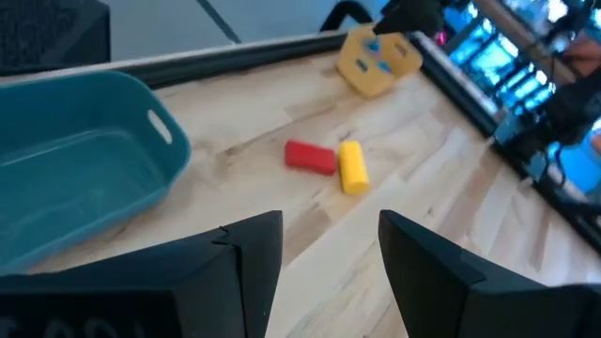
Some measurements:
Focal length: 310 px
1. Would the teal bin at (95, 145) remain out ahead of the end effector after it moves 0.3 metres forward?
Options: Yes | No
No
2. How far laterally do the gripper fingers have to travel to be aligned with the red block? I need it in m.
0.001 metres left
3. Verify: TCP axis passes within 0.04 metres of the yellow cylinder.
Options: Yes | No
No
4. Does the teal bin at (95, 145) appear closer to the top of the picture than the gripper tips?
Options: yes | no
yes
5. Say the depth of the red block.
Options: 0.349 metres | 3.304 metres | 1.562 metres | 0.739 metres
0.349 metres
